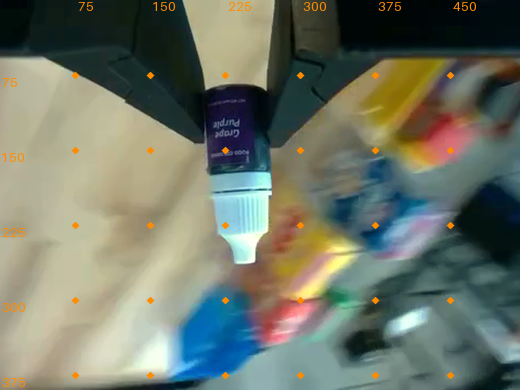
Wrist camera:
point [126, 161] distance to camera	321 millimetres
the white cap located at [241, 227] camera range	96 millimetres
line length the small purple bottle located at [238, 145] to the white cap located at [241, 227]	22 millimetres
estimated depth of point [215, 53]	292 millimetres
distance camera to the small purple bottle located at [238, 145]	92 millimetres
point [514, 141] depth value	2305 millimetres
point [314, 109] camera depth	80 millimetres
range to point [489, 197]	2412 millimetres
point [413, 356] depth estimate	3414 millimetres
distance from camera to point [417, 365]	3364 millimetres
